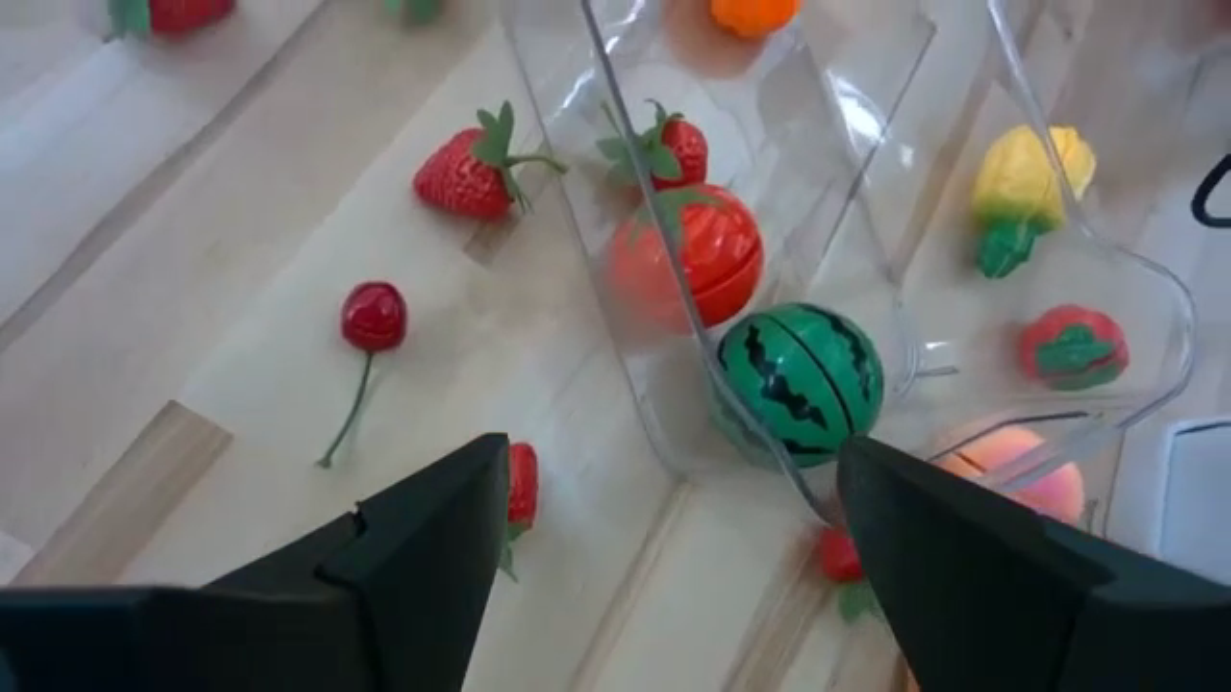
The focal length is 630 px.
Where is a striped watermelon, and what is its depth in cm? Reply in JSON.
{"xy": [803, 381], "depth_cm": 20.6}
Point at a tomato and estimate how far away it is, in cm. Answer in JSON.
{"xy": [687, 254], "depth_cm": 20.9}
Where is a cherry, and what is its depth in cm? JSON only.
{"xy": [372, 314], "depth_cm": 20.3}
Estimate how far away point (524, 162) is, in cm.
24.9
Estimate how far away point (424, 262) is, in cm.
23.0
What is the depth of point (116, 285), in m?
0.196
